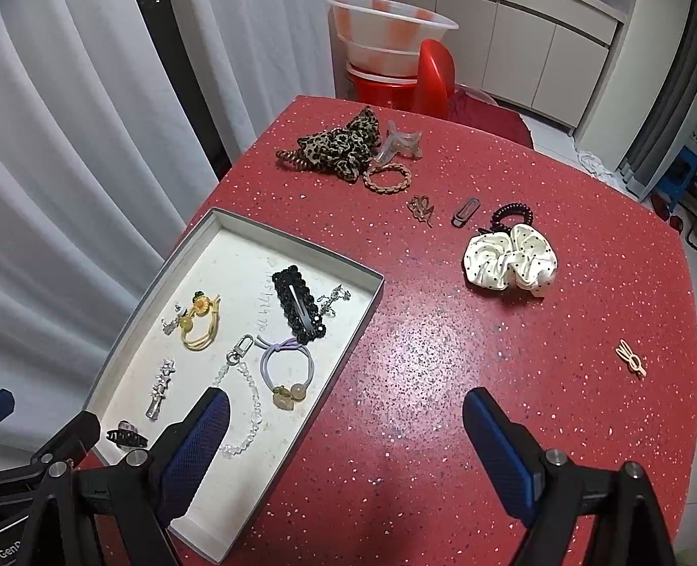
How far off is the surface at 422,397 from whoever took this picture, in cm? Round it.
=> 25 cm, roughly.
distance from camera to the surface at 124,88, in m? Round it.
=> Somewhere near 0.31 m.
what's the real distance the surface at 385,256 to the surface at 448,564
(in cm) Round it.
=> They're about 30 cm apart.
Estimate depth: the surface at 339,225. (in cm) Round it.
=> Close to 34 cm.
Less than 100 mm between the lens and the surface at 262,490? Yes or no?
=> no
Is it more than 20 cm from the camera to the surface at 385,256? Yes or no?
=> yes
